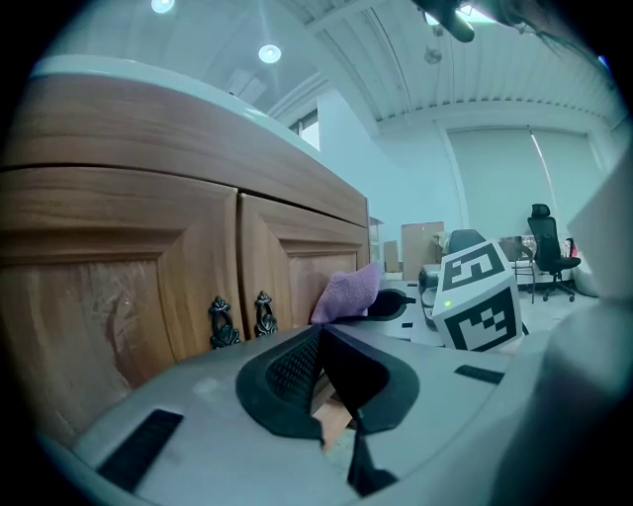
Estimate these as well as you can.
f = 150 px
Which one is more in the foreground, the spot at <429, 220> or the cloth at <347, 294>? cloth at <347, 294>
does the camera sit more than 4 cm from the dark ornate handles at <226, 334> Yes.
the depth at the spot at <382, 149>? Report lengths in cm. 205.7
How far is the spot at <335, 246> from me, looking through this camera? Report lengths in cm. 21.0
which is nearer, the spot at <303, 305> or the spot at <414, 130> spot at <303, 305>
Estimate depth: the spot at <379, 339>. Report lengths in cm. 6.4
